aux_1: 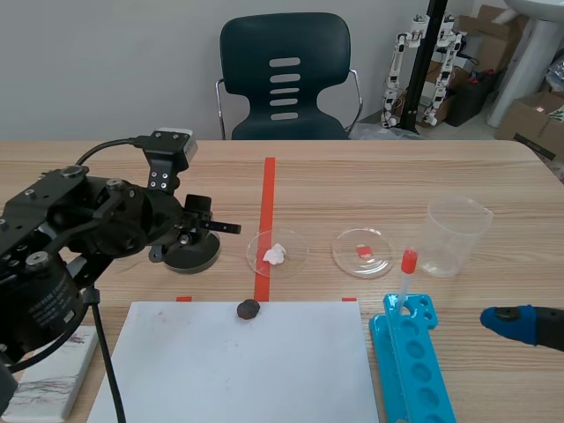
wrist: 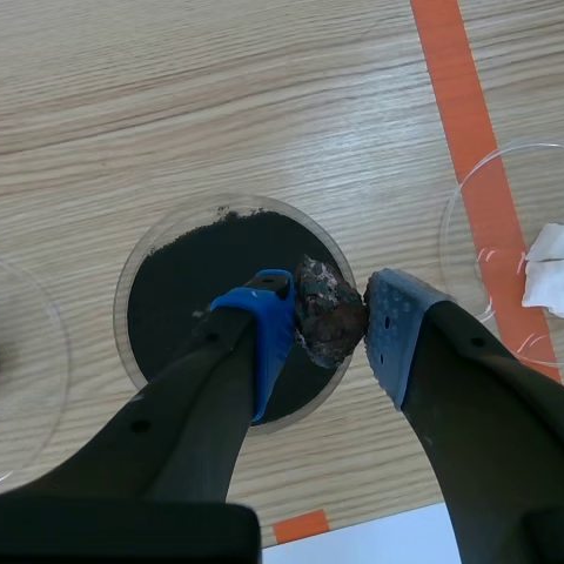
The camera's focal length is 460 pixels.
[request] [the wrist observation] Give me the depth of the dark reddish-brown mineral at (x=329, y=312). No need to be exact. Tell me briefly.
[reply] It's roughly 0.14 m from the lens.
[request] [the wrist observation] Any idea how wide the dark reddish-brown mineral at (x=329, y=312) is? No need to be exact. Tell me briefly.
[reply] 0.02 m or so.
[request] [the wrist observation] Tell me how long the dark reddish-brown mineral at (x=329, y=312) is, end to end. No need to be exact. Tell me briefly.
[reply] It's about 0.03 m long.
